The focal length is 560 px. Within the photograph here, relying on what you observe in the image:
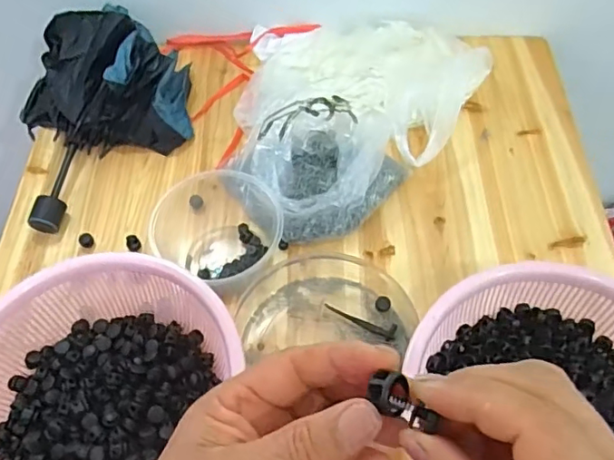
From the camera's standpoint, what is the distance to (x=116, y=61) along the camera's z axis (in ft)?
2.456

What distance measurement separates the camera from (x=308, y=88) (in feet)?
2.514

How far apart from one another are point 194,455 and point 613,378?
1.659 ft

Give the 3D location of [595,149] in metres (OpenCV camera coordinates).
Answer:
(0.903, -0.253, 1.753)

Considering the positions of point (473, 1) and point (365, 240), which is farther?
point (473, 1)

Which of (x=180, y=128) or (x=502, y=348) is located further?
(x=180, y=128)

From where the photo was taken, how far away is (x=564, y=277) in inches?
20.12

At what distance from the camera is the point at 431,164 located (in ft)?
2.489

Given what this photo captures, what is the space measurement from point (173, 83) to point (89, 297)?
34.9 centimetres

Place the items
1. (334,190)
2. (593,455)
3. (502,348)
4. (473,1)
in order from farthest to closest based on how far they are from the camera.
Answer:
(473,1), (334,190), (502,348), (593,455)

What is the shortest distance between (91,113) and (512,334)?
0.611 meters

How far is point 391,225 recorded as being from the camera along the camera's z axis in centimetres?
71.4

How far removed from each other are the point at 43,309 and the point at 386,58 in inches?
21.89

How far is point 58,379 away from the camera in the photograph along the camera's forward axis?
0.589m

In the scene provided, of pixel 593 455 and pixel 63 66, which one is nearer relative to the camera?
pixel 593 455

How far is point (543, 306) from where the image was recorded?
0.595m

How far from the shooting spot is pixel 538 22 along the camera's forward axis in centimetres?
179.6

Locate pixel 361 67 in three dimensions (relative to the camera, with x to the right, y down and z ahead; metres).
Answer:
(0.076, -0.227, 0.780)

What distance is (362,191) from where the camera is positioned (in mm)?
682

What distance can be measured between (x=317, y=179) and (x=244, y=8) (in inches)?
56.18

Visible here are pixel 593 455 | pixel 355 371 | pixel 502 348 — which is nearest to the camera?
pixel 593 455

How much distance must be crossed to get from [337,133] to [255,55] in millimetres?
239

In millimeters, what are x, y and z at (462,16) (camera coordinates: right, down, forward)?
(527, -724, 1901)
